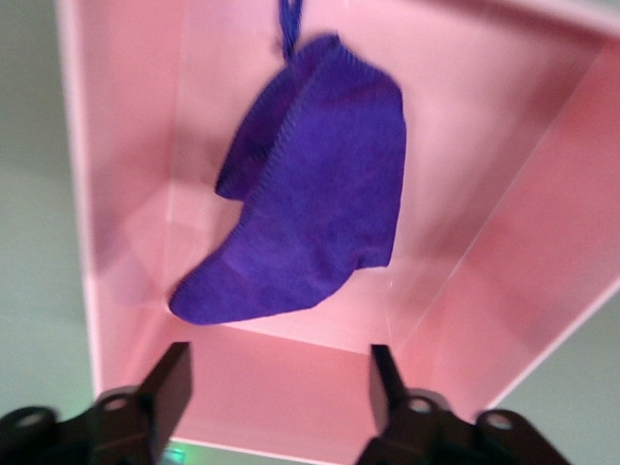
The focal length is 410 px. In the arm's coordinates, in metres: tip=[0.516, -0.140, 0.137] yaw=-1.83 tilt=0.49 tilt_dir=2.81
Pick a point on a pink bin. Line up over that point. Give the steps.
Pink bin: pixel (543, 221)
Going straight down, the gripper lands at: (296, 217)
Error right in the picture ≈ 0.142 m
Error up in the picture ≈ 0.003 m
Picture right, in the arm's axes = (cos(yaw), sin(yaw)) = (cos(-1.83), sin(-1.83)) = (-0.256, -0.967)
Picture up, in the arm's axes = (-sin(yaw), cos(yaw)) = (0.967, -0.256)
Move = error right × picture right + error up × picture up = 0.142 × (-0.256, -0.967) + 0.003 × (0.967, -0.256) = (-0.033, -0.138) m
New position = tip + move = (0.516, -0.140) + (-0.033, -0.138) = (0.483, -0.278) m
Length of the move = √((-0.033)² + (-0.138)²) = 0.142 m
Already lined up (within 0.02 m)? 0.142 ≥ 0.02, so no
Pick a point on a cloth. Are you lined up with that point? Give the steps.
Cloth: pixel (308, 191)
Going straight down, the gripper lands at: (296, 217)
Error right in the picture ≈ 0.007 m
Error up in the picture ≈ 0.019 m
Picture right, in the arm's axes = (cos(yaw), sin(yaw)) = (cos(-1.83), sin(-1.83)) = (-0.256, -0.967)
Picture up, in the arm's axes = (-sin(yaw), cos(yaw)) = (0.967, -0.256)
Move = error right × picture right + error up × picture up = 0.007 × (-0.256, -0.967) + 0.019 × (0.967, -0.256) = (0.017, -0.012) m
New position = tip + move = (0.516, -0.140) + (0.017, -0.012) = (0.533, -0.152) m
Length of the move = √(0.017² + (-0.012)²) = 0.021 m
Lined up (within 0.02 m)? 0.021 ≥ 0.02, so no
